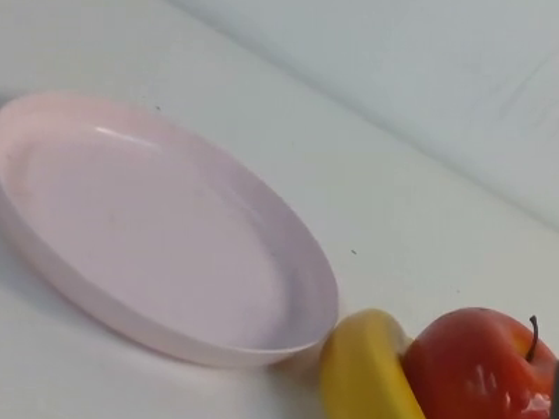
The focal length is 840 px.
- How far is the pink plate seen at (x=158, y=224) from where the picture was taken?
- Roughly 16.7 inches.
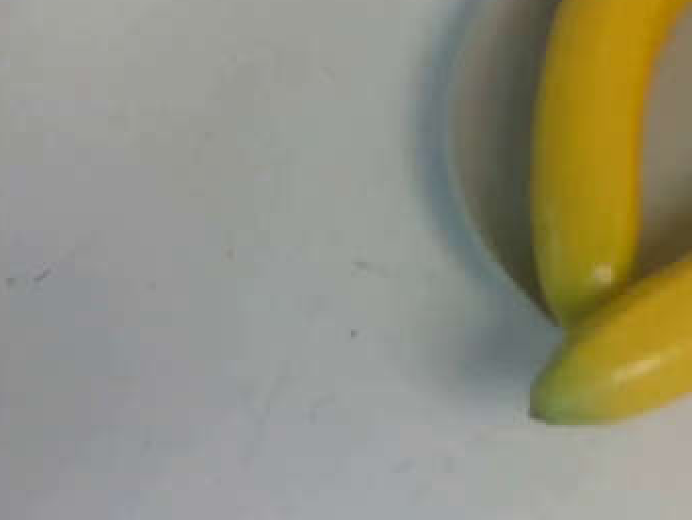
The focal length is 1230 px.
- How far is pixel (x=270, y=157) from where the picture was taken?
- Roughly 17.6 inches.
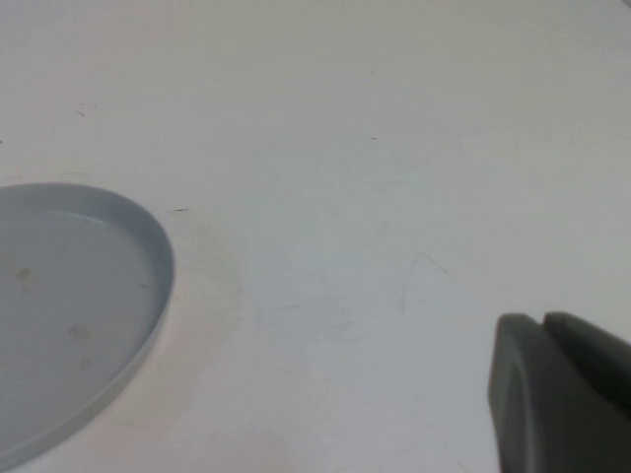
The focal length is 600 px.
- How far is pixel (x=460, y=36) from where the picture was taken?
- Roughly 21.9 inches.
